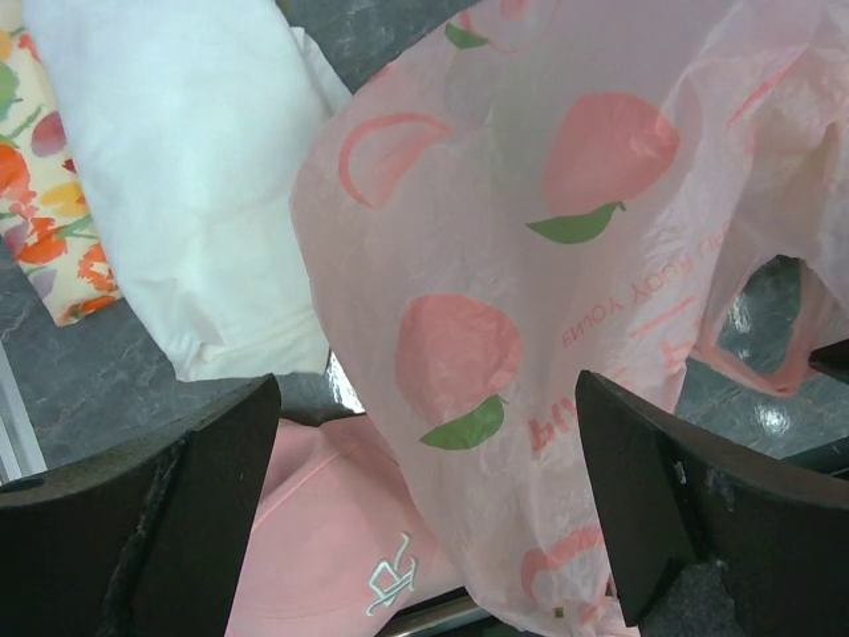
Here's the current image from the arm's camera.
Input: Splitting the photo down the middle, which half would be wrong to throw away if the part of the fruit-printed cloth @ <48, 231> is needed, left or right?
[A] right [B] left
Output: [B] left
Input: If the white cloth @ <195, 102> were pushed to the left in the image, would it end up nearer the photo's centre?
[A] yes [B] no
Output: [B] no
